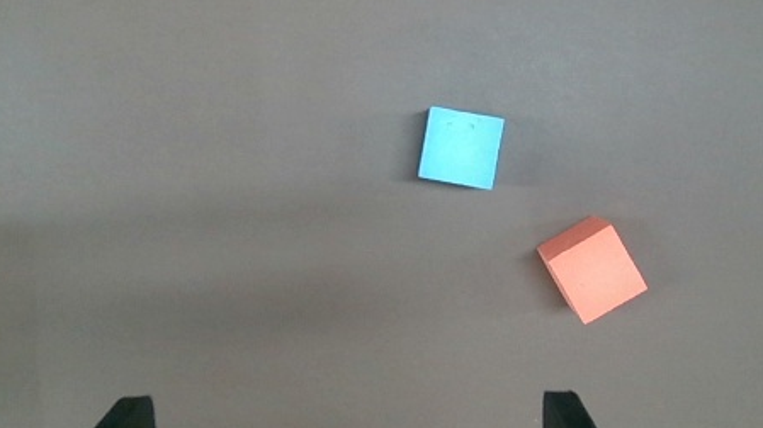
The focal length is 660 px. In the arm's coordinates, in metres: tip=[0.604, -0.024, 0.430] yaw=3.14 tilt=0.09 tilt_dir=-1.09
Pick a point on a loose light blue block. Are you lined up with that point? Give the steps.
Loose light blue block: at (461, 146)
Going straight down, the gripper lands at: (396, 212)
Gap right in the image ≈ 0.055 m
Gap up in the image ≈ 0.059 m
Image right, in the arm's axes = (cos(yaw), sin(yaw)) = (cos(3.14), sin(3.14)) = (-1.000, 0.002)
Image up, in the arm's axes = (-sin(yaw), cos(yaw)) = (-0.002, -1.000)
Move = gap right · image right + gap up · image up = 0.055 · (-1.000, 0.002) + 0.059 · (-0.002, -1.000) = (-0.055, -0.059) m
New position = tip + move = (0.604, -0.024) + (-0.055, -0.059) = (0.549, -0.083) m
Distance to move = √((-0.055)² + (-0.059)²) = 0.081 m
Lined up (within 0.02 m)? 0.081 ≥ 0.02, so no
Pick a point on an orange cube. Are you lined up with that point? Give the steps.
Orange cube: at (592, 267)
Going straight down, the gripper lands at: (396, 212)
Gap right in the image ≈ 0.161 m
Gap up in the image ≈ -0.041 m
Image right, in the arm's axes = (cos(yaw), sin(yaw)) = (cos(3.14), sin(3.14)) = (-1.000, 0.002)
Image up, in the arm's axes = (-sin(yaw), cos(yaw)) = (-0.002, -1.000)
Move = gap right · image right + gap up · image up = 0.161 · (-1.000, 0.002) + (-0.041) · (-0.002, -1.000) = (-0.161, 0.041) m
New position = tip + move = (0.604, -0.024) + (-0.161, 0.041) = (0.443, 0.017) m
Distance to move = √((-0.161)² + 0.041²) = 0.166 m
Lined up (within 0.02 m)? 0.166 ≥ 0.02, so no
